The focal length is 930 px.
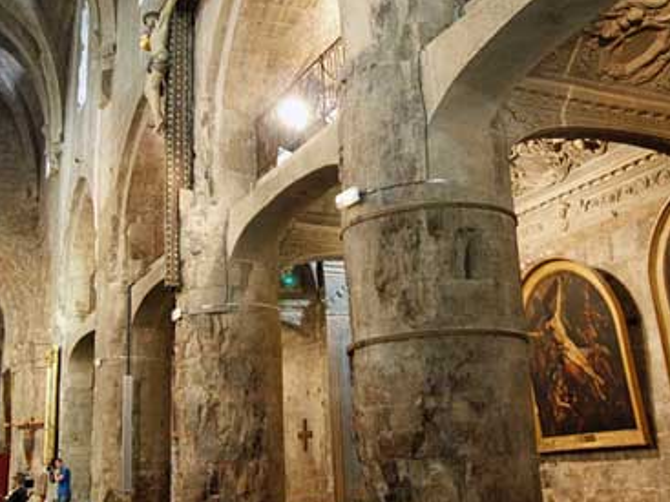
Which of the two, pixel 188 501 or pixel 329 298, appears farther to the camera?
pixel 329 298

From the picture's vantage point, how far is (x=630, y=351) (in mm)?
10751

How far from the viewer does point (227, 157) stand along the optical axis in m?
11.6

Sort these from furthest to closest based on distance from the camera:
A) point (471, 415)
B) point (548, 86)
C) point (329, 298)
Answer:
point (329, 298), point (548, 86), point (471, 415)

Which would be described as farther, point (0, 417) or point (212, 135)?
point (0, 417)

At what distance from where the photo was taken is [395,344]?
7073mm

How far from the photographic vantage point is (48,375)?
843 inches

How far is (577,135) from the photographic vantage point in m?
9.08

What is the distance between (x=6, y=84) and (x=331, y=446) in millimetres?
14990

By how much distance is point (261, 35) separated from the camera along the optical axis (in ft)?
38.5

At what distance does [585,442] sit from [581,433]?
128 mm

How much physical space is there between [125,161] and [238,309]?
596 cm

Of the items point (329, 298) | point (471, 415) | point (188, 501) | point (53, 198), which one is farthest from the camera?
point (53, 198)

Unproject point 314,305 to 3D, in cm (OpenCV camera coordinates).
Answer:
(-41, 107, 1844)

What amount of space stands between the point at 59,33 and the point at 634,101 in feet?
55.5

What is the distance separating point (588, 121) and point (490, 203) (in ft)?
7.41

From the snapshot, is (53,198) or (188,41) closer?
(188,41)

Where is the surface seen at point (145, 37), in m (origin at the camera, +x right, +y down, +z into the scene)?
(-2.76, -3.10, 13.20)

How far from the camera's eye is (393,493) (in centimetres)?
691

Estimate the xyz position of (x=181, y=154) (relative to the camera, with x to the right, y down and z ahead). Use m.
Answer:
(-2.02, -1.28, 12.10)

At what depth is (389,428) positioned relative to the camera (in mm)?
7017

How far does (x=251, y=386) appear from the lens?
35.6ft

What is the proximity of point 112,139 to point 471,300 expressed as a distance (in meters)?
11.5
